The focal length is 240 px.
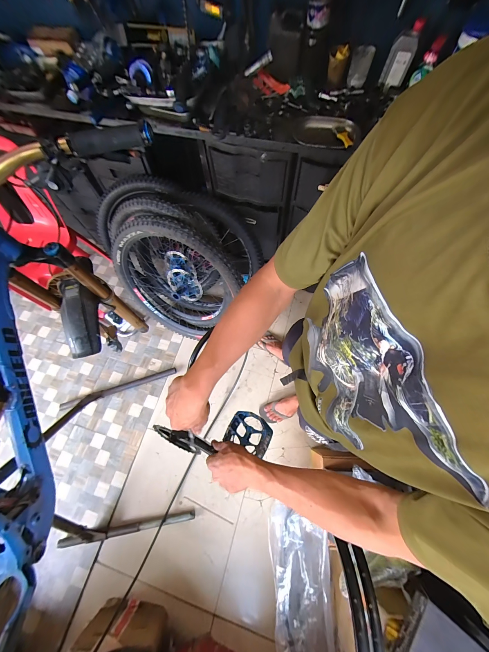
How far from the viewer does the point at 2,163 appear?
39.9 centimetres

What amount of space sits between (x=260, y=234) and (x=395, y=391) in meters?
1.102

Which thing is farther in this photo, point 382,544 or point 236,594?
point 236,594

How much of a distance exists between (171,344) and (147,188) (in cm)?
83.7

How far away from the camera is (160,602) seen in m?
1.042

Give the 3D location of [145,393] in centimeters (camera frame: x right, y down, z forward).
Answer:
(-57.0, 38.8, 138.2)

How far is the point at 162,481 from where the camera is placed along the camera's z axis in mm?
1235

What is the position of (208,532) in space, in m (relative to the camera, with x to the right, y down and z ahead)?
(-0.171, 0.987, 1.143)

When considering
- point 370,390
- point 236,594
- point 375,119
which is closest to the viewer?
point 370,390

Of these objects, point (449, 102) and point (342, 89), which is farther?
point (342, 89)

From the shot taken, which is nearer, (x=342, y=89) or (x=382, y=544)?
(x=382, y=544)

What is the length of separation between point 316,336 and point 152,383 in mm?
1207

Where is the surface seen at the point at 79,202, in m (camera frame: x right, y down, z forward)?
(-0.968, -0.725, 1.407)

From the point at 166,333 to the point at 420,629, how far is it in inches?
57.82

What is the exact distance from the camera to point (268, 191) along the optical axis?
1003mm

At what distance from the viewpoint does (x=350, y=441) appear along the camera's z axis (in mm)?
344

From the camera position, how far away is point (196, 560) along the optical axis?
3.625ft

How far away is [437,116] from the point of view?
17.2 centimetres

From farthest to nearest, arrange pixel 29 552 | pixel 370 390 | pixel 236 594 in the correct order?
pixel 236 594 → pixel 29 552 → pixel 370 390

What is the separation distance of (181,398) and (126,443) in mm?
1154

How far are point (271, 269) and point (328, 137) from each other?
2.532 feet

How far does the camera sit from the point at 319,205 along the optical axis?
0.286 meters

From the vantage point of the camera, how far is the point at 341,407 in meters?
0.353
